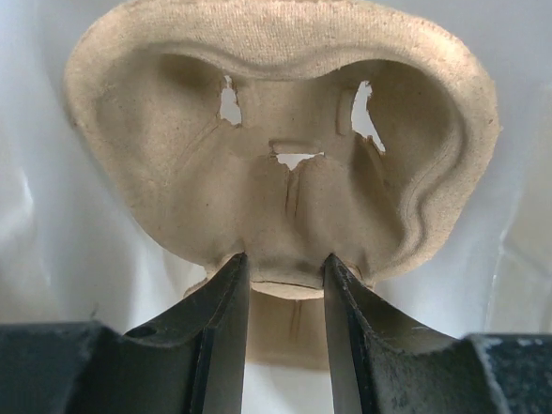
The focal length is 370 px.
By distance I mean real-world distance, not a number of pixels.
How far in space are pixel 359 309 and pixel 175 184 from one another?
0.07 m

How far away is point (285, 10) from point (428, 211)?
0.08m

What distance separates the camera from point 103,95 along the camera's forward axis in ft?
0.32

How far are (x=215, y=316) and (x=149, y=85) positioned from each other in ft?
0.22

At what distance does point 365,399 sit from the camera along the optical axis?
2.76 inches

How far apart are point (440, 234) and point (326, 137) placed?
2.07 inches

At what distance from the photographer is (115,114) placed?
4.05 inches

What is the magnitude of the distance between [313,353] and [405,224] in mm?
81

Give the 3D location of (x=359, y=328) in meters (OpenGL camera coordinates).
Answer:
(0.018, -0.026, -0.077)

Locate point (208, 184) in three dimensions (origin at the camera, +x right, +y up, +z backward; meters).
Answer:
(-0.025, 0.008, -0.137)

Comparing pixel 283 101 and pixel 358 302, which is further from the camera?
pixel 283 101

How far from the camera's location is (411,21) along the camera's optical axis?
0.266 ft

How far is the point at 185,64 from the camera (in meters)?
0.11

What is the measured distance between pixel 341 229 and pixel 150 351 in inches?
4.14

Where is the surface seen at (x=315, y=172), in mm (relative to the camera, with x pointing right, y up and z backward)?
(15, 13, -140)

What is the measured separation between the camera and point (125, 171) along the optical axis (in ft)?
0.37

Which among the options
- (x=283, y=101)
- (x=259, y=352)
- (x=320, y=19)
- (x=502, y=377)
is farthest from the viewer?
(x=259, y=352)

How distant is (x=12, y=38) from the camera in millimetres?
233

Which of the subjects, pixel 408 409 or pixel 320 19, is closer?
pixel 408 409

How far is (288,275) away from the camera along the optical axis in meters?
0.14

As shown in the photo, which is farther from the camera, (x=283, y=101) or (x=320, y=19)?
(x=283, y=101)

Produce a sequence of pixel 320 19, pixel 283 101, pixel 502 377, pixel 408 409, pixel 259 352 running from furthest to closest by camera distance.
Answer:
pixel 259 352 → pixel 283 101 → pixel 320 19 → pixel 408 409 → pixel 502 377

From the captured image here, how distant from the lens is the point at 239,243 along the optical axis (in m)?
0.14
